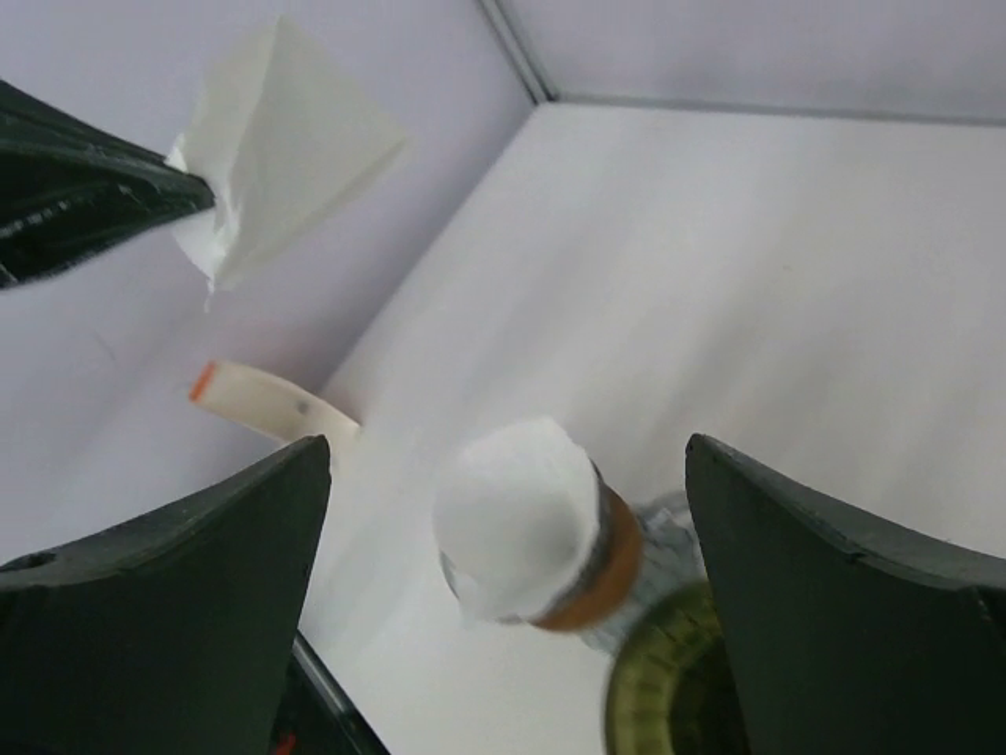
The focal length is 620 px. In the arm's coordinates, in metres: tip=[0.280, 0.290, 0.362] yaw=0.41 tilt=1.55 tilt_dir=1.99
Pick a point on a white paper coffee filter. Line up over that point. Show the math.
White paper coffee filter: at (514, 510)
Where the gripper would land: (679, 611)
Error right in the picture ≈ -0.102 m
Error up in the picture ≈ 0.090 m
Picture right, in the arm's axes = (cos(yaw), sin(yaw)) = (cos(0.41), sin(0.41)) = (0.917, 0.399)
Picture up, in the arm's axes = (-sin(yaw), cos(yaw)) = (-0.399, 0.917)
Move = error right * picture right + error up * picture up = -0.102 * (0.917, 0.399) + 0.090 * (-0.399, 0.917) = (-0.129, 0.042) m
Target = tip + move = (0.280, 0.290) + (-0.129, 0.042) = (0.151, 0.332) m
Distance to move = sqrt((-0.129)^2 + 0.042^2) = 0.136 m
Already lined up (within 0.02 m)? 0.136 >= 0.02, so no
